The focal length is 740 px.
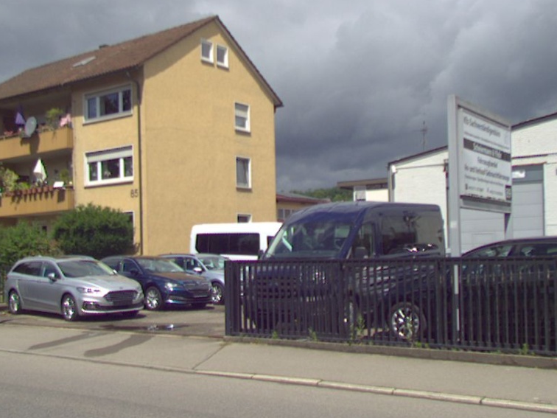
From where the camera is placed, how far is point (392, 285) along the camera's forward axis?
10.9 meters

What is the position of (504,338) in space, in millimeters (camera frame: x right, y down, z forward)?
(2992, 1681, 10016)

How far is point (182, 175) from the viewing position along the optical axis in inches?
1266

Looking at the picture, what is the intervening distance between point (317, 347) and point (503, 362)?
284cm

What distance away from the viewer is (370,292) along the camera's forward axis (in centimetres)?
1118

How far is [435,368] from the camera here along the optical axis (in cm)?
961

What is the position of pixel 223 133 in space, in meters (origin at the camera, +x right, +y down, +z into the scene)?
(-2.64, -3.48, 34.87)

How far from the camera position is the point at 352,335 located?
37.3 feet

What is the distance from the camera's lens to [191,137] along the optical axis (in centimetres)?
3283

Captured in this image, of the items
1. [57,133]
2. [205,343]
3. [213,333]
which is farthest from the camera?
[57,133]

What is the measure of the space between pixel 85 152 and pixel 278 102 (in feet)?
36.3

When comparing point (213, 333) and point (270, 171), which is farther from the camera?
point (270, 171)

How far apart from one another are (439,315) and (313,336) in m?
2.02

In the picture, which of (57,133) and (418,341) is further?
(57,133)

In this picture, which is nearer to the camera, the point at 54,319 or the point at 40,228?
the point at 54,319

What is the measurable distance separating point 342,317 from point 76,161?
895 inches

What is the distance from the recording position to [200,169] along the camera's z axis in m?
33.3

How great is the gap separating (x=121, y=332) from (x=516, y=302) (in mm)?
7562

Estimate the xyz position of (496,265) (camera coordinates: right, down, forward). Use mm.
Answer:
(2955, 757, 10296)

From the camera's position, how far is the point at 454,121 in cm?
1107

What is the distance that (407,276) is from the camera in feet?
36.2

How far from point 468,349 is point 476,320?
0.58m

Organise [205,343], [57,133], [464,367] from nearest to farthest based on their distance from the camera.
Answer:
1. [464,367]
2. [205,343]
3. [57,133]
